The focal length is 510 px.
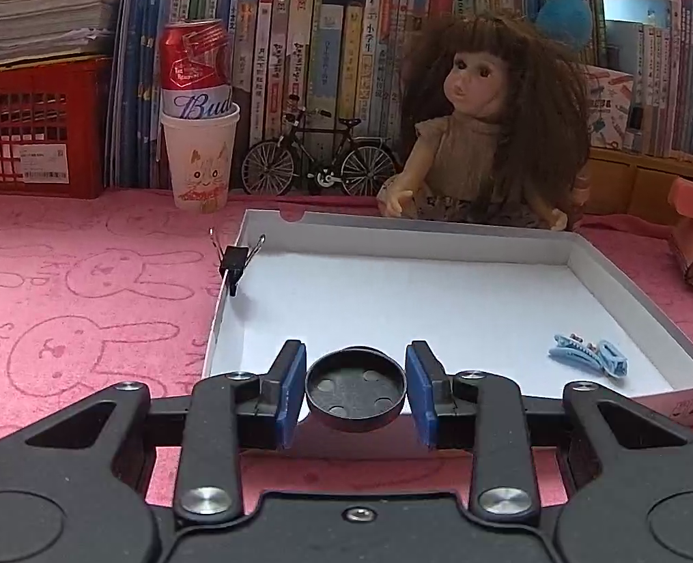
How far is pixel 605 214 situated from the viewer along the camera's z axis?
0.577 metres

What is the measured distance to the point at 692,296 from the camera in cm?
42.4

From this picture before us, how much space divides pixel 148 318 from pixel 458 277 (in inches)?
9.49

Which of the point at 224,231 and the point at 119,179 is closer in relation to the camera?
the point at 224,231

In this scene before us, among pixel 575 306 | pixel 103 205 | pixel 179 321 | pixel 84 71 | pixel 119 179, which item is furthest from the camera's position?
pixel 119 179

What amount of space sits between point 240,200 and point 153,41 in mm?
190

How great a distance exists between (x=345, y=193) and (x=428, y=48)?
17.8 centimetres

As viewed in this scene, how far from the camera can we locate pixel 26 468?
62mm

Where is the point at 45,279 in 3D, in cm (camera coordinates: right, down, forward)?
(-22.7, 0.4, 33.7)

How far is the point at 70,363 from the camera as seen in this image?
265 millimetres

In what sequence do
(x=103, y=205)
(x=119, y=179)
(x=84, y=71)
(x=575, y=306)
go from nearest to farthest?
1. (x=575, y=306)
2. (x=84, y=71)
3. (x=103, y=205)
4. (x=119, y=179)

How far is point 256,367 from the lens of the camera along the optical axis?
28.1 centimetres

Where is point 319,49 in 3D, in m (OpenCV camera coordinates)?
(-0.031, -0.252, 0.515)

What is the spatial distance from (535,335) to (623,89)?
1.237 ft

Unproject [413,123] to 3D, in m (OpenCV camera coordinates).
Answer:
(0.068, -0.160, 0.498)

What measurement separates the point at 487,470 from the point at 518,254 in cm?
39.5

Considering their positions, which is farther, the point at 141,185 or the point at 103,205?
the point at 141,185

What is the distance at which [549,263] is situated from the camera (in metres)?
0.445

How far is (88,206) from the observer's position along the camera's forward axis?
46.4 cm

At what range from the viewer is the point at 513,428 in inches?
3.21

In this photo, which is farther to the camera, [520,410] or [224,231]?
[224,231]

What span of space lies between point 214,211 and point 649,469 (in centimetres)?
46.9

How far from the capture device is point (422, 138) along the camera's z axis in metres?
0.477
